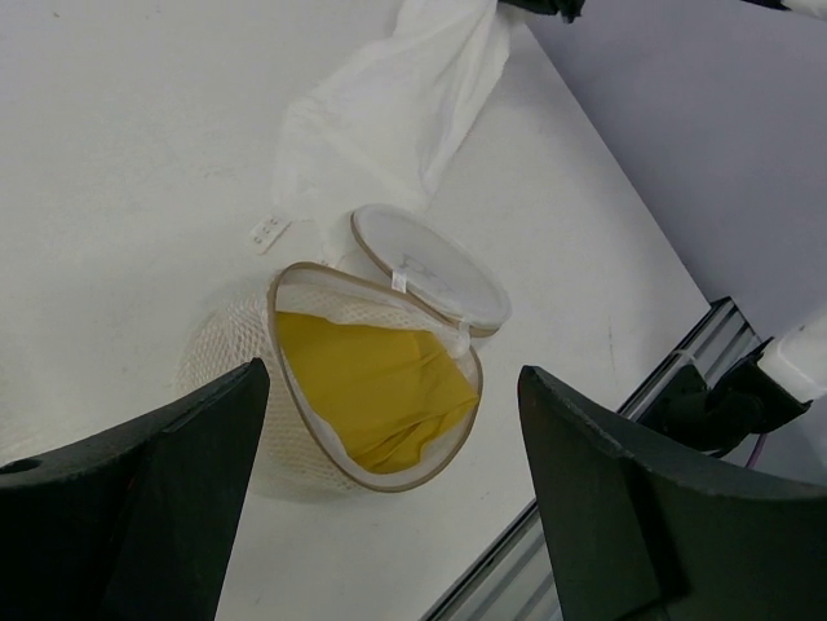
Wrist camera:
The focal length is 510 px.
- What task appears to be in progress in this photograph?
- Handling fabric items and a mesh bag
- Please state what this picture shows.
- The picture shows an open, pale mesh container with yellow fabric inside, resting on a white surface between two dark gripper fingers.
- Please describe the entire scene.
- A pale mesh container with a tan rim lies open on a white surface, with yellow fabric inside and its round lid folded back. Behind it, a thin white cloth is raised at one end by a dark object at the top of the view. Two dark gripper fingers occupy the lower foreground, and metal rails and part of another device are visible on the right.
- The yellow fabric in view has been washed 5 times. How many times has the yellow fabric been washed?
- The yellow fabric has been washed 5 times.
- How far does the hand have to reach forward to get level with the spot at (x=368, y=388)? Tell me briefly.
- Looks like 9.1cm.
